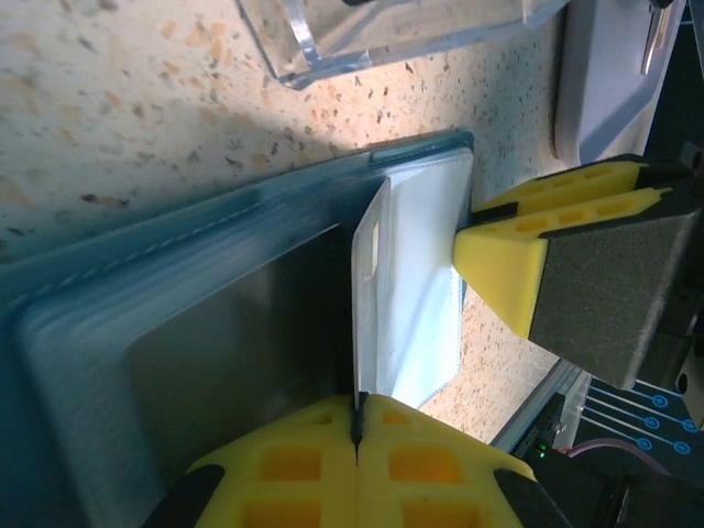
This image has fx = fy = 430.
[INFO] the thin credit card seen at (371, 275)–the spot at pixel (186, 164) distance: 5.3 cm
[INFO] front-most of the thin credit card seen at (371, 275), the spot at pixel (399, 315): the thin credit card seen at (371, 275)
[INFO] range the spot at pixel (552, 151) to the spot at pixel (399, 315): 15.9 cm
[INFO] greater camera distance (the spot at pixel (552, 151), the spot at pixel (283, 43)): the spot at pixel (552, 151)
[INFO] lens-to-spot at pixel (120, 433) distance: 7.0 cm
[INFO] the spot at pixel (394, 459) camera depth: 6.6 cm
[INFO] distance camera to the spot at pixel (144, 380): 8.0 cm
